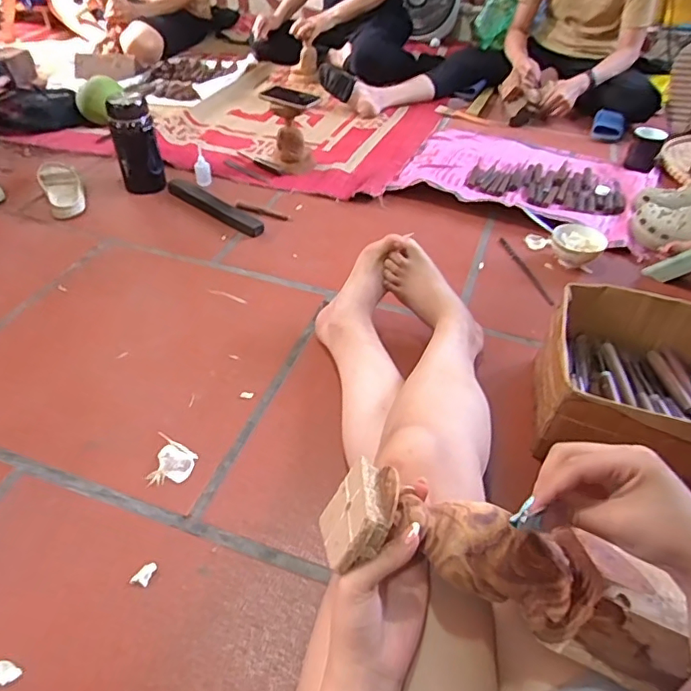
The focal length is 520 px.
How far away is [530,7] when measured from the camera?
6.408ft

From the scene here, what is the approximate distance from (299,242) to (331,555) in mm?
874

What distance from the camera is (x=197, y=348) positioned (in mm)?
900

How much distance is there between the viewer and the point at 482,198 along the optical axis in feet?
4.29

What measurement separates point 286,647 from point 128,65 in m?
2.08

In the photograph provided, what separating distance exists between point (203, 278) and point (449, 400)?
63.2cm

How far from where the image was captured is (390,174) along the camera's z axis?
1.41m

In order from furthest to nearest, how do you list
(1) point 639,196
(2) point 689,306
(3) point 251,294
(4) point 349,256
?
(1) point 639,196, (4) point 349,256, (3) point 251,294, (2) point 689,306

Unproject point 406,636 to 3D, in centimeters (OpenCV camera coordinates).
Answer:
(4.5, 21.2, 38.3)

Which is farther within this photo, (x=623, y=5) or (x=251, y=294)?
(x=623, y=5)

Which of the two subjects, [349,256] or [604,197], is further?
[604,197]

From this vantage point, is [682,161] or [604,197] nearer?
[604,197]

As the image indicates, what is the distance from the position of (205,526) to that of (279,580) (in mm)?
119

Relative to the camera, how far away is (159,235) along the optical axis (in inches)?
46.05

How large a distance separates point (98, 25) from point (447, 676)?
9.198 feet

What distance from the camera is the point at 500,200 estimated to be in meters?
1.33

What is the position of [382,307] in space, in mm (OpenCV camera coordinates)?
(70, -73, 1005)

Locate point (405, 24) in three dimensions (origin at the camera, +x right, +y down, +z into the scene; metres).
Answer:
(0.237, -1.267, 2.072)

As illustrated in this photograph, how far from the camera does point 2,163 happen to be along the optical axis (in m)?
1.44

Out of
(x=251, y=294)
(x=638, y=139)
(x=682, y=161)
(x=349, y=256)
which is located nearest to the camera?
(x=251, y=294)

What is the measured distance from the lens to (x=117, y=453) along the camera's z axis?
2.412ft

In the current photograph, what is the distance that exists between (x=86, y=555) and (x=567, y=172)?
146.9 centimetres

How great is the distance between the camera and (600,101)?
70.88 inches
